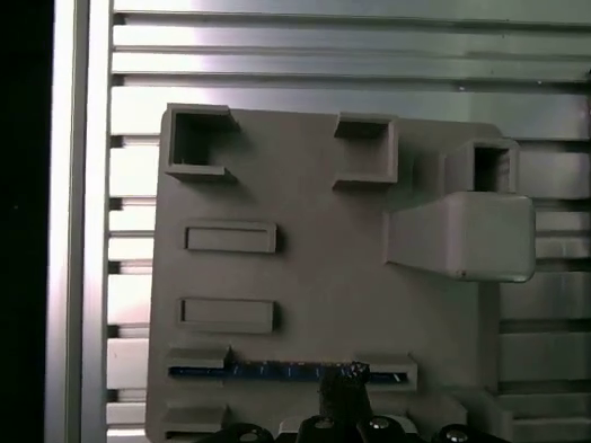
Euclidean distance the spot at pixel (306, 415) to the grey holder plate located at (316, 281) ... 82mm
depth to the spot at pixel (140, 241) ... 283mm
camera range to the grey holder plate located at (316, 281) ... 276mm
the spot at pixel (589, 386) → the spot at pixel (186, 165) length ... 289mm
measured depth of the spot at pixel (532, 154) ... 287mm
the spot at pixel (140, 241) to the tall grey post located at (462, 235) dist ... 208mm
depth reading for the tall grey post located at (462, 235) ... 140mm
